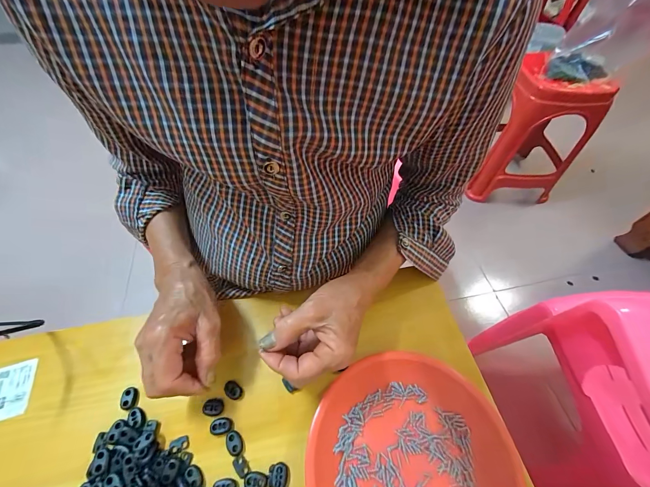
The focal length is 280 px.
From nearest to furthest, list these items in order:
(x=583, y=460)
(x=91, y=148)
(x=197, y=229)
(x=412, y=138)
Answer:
1. (x=412, y=138)
2. (x=197, y=229)
3. (x=583, y=460)
4. (x=91, y=148)

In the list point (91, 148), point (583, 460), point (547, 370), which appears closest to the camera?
point (583, 460)

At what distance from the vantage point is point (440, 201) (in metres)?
0.372

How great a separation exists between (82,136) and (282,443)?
3.883 ft

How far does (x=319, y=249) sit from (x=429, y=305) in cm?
18.2

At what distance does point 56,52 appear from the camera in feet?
0.590

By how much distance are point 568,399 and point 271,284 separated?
857mm

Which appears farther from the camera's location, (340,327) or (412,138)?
(340,327)

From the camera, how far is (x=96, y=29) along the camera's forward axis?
176 millimetres

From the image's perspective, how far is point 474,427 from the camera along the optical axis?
0.926ft

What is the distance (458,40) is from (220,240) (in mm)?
290

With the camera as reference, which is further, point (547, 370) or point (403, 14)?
point (547, 370)

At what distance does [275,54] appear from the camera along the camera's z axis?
6.84 inches

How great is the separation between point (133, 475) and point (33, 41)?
1.220 feet

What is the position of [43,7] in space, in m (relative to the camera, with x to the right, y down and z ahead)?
(-0.172, -0.144, 0.169)

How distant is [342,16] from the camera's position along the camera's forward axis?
0.160 m

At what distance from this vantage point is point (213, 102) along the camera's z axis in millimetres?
196

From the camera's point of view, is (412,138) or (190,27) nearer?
(190,27)

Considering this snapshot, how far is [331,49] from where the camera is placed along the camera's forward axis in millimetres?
174

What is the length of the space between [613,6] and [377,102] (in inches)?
40.08

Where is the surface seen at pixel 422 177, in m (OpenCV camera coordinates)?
(0.118, -0.080, 0.335)

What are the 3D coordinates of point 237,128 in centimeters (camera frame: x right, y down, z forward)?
(-6.4, -8.4, 20.2)

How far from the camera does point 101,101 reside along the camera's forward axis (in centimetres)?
20.1
